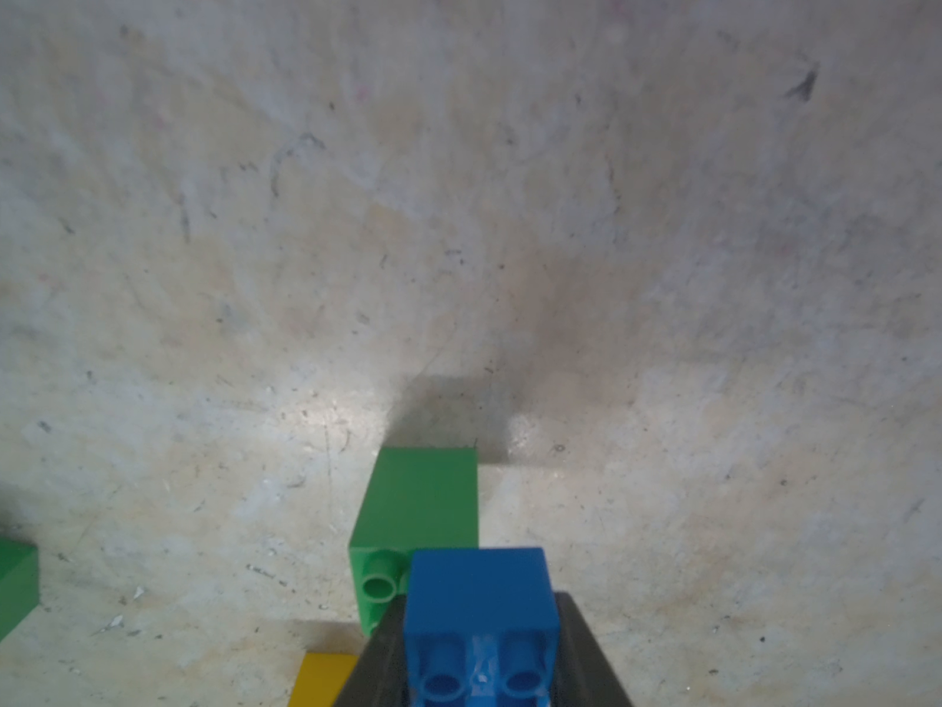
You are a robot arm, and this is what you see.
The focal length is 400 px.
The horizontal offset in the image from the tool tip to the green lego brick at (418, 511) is 1.9cm to the left.
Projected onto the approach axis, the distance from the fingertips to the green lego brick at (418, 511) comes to 1.8cm.
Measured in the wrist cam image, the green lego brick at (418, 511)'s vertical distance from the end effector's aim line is 0.9cm up.
